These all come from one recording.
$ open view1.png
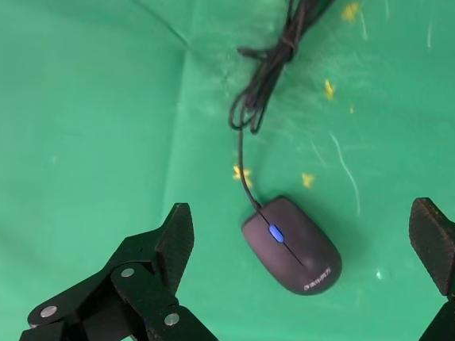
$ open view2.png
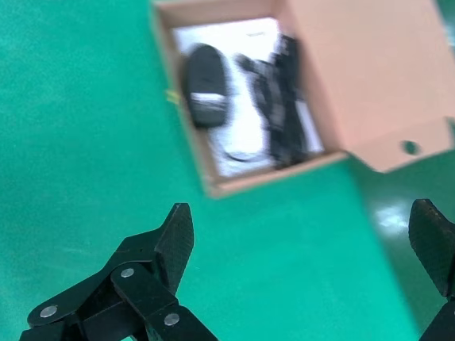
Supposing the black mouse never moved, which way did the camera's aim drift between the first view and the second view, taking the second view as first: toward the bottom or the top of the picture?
The top
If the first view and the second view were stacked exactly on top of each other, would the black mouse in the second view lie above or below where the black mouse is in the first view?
Above
